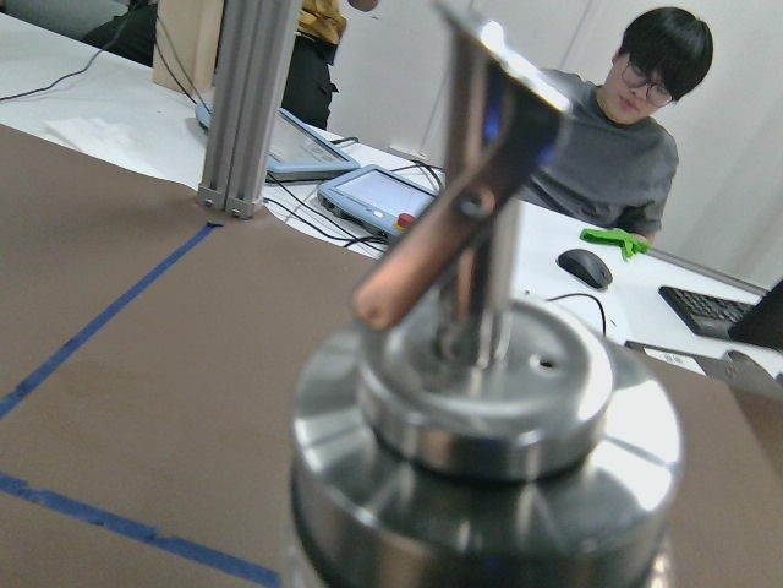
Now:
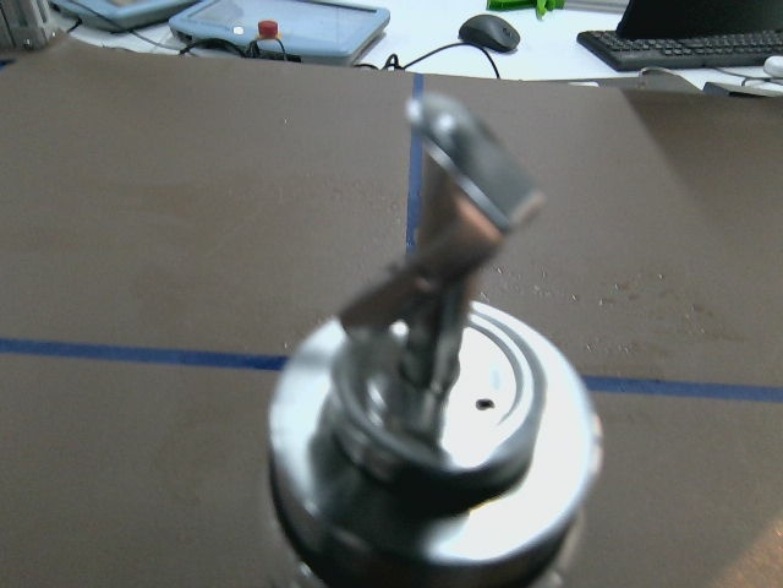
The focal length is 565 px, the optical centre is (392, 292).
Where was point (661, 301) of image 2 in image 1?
out of view
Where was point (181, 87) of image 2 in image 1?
hidden
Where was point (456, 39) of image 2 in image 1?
[556, 264]
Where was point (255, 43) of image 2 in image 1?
[393, 231]
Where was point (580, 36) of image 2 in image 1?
[663, 289]
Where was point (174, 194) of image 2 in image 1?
hidden
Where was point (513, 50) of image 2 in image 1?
[604, 288]
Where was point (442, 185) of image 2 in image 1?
moved
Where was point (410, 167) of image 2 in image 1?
hidden
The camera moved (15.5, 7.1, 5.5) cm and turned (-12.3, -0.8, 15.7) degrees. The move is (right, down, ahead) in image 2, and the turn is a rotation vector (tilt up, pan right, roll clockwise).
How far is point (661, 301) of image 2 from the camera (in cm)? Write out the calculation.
In image 1: out of view, so can't triangulate
Estimated depth ≈ 35.7 cm
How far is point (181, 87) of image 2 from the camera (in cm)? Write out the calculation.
In image 1: hidden, so can't triangulate
Estimated depth ≈ 53.0 cm
